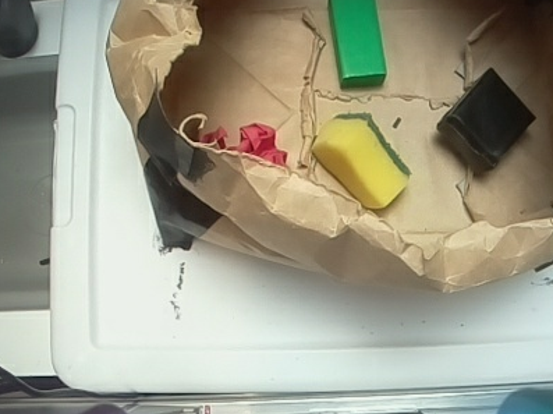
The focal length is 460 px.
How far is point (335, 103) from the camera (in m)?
0.301
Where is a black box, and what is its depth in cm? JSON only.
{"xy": [488, 119], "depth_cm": 27.0}
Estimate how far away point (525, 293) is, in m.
0.286
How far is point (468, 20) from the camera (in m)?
0.302
